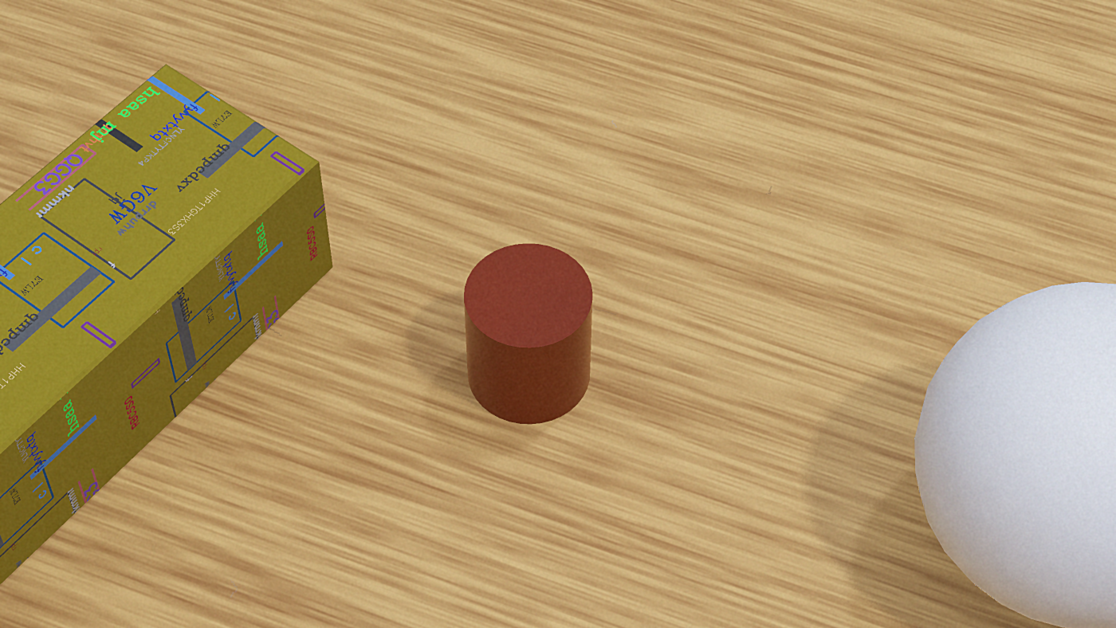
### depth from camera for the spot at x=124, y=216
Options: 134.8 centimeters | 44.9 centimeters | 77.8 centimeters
44.9 centimeters

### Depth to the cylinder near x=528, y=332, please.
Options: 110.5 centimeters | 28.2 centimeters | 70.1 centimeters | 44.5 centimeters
44.5 centimeters

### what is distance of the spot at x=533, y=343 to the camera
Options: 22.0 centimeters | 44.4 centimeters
44.4 centimeters

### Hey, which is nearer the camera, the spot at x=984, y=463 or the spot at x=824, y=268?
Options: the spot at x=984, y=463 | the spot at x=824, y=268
the spot at x=984, y=463

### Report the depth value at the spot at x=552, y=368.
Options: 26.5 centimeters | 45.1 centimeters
45.1 centimeters

